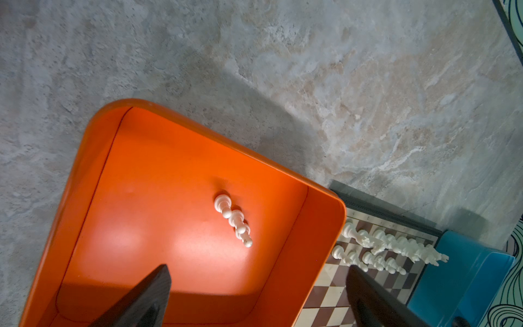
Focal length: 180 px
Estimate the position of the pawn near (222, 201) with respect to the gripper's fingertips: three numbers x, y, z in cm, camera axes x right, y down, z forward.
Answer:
(-3.1, -2.3, 7.2)
